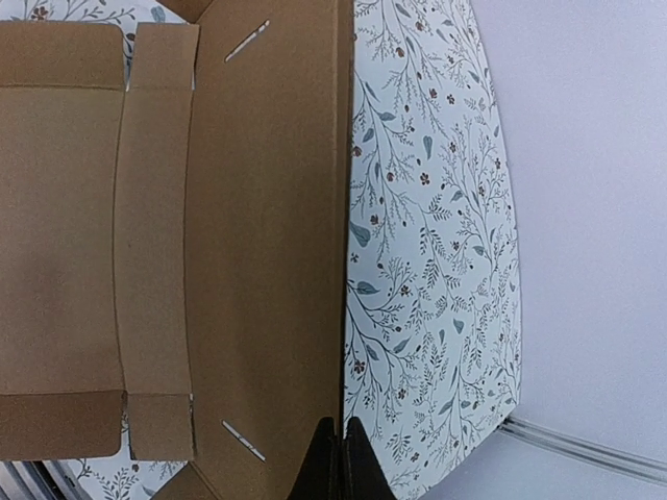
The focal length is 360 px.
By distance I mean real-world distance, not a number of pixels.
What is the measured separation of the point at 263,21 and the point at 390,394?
412mm

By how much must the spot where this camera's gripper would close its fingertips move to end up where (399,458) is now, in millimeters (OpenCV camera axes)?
(90, 246, 345)

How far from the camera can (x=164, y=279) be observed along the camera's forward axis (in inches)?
10.13

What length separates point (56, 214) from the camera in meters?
0.214

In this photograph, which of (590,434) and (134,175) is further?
(590,434)

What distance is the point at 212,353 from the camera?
0.223m

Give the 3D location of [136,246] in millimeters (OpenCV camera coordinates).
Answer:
(-155, -1, 247)

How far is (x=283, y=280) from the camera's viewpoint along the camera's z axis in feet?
0.488

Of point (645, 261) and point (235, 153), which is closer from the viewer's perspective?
point (235, 153)

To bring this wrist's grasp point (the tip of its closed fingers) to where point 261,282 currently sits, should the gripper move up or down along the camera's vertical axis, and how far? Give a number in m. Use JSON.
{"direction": "up", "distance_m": 0.036}

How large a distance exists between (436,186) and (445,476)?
48.3 cm

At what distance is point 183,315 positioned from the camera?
0.264 meters

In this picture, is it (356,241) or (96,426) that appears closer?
(96,426)

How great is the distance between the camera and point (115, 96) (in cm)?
23.2

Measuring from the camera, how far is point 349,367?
381 mm

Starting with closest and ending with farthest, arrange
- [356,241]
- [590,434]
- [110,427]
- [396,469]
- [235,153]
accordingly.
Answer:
[235,153] < [110,427] < [356,241] < [396,469] < [590,434]

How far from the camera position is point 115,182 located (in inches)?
9.40

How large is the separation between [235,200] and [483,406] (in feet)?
1.867

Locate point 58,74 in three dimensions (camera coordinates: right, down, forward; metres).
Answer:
(-0.220, -0.138, 0.200)

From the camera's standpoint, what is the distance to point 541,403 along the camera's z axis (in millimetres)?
593

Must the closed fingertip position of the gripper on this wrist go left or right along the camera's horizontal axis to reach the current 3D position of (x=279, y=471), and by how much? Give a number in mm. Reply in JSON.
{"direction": "left", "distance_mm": 30}

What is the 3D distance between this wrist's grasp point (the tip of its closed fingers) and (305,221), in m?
0.077

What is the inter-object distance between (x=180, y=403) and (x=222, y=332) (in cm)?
11.2

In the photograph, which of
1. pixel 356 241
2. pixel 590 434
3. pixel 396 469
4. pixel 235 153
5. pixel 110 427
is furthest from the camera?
pixel 590 434

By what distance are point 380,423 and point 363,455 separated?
15.27 inches

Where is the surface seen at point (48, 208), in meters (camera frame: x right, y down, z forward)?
(-0.219, -0.030, 0.210)

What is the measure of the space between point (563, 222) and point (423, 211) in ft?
0.895
